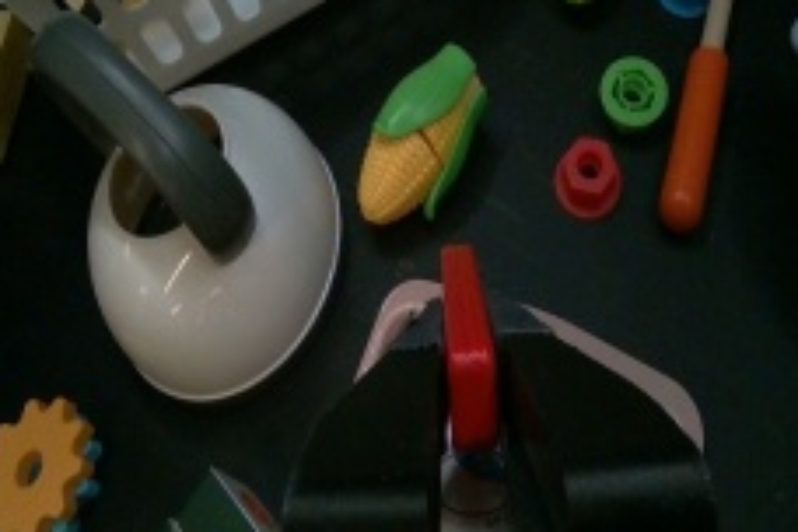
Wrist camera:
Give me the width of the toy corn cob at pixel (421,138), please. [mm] Approximately 45 millimetres.
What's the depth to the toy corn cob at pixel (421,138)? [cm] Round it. Roughly 26 centimetres.
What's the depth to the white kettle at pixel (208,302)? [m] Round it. Its depth is about 0.23 metres.
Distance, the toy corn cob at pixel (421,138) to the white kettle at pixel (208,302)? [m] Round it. Around 0.11 metres.
